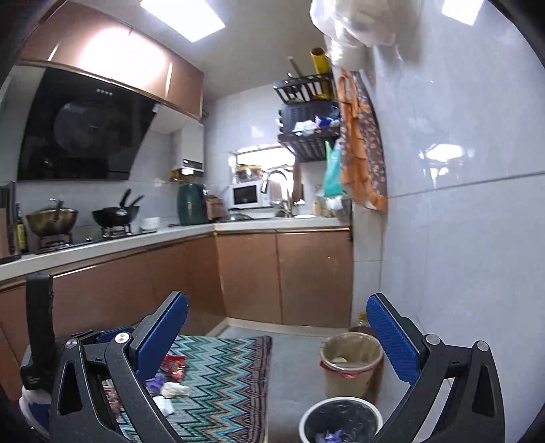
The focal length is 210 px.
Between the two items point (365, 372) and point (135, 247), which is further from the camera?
point (135, 247)

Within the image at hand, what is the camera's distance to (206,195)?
5.129 feet

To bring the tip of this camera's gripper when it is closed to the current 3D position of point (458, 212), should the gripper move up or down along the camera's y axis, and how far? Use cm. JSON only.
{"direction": "up", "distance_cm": 6.7}

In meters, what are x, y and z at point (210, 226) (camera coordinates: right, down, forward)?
(-0.458, -0.038, 1.381)

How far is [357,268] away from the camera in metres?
1.008

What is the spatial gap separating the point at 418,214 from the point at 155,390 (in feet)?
2.503

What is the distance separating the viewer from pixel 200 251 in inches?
50.35

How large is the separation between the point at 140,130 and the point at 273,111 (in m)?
1.259

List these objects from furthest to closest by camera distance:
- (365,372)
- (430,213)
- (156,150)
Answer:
(156,150), (365,372), (430,213)

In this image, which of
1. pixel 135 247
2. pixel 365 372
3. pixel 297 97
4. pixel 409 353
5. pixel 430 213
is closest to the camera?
pixel 409 353

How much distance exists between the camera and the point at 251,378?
0.429m

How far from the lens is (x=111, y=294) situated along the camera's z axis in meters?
0.644

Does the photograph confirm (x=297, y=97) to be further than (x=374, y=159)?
Yes

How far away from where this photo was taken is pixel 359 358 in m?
0.835

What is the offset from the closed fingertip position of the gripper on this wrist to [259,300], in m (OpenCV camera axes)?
(-0.128, 0.436, 1.272)

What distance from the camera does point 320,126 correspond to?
1105 mm

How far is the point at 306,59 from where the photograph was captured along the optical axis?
54.35 inches

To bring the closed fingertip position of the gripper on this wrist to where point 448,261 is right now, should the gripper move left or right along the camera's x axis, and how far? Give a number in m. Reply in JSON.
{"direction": "right", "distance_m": 0.297}

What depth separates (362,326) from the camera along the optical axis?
36.18 inches

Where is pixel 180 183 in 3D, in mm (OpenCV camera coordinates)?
(-925, -463, 1817)

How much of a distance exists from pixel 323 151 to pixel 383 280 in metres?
1.016

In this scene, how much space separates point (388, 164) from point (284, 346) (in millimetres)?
1203

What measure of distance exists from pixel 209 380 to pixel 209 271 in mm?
992

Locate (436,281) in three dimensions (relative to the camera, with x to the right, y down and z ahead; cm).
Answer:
(31.3, 9.9, 31.9)

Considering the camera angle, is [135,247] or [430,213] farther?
[135,247]

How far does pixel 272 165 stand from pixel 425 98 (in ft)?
5.784

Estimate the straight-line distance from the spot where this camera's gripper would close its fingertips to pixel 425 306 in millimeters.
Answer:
419
